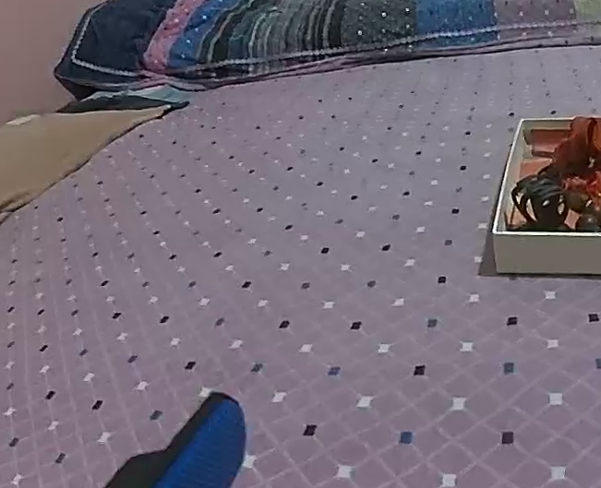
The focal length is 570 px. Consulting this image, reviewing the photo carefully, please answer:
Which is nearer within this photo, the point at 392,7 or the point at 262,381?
the point at 262,381

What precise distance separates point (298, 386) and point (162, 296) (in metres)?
0.19

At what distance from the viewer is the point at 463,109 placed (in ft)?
2.39

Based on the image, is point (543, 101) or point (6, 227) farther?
point (6, 227)

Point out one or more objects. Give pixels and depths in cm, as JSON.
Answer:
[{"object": "purple patterned bed", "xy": [380, 221], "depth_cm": 50.8}]

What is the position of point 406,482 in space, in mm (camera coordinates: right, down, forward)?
(46, 117, 259)

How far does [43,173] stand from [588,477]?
92.9 centimetres

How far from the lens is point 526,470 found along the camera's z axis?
9.55 inches

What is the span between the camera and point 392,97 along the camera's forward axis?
2.879 feet

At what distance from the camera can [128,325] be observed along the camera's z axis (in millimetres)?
455

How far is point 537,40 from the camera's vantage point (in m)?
0.99

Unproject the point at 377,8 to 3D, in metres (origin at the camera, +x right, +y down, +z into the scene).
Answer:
(0.143, -0.503, 1.142)

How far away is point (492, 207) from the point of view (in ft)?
1.57

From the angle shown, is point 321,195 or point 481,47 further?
point 481,47

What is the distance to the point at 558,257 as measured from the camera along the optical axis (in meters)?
0.37

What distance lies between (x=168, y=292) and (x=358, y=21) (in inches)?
33.92

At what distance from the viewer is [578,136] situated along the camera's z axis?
46.5cm

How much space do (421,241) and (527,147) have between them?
0.20 m
